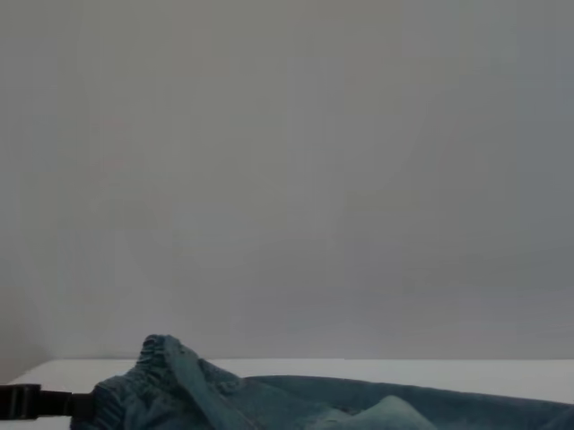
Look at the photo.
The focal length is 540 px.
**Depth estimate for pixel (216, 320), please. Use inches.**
24.4 inches.

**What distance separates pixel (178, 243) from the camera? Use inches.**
23.6 inches.

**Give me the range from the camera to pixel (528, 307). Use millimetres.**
430 millimetres.

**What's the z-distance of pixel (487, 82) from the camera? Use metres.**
0.381 metres.

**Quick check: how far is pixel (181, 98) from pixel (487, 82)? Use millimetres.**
278 millimetres.

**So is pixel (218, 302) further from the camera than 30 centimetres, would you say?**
Yep.

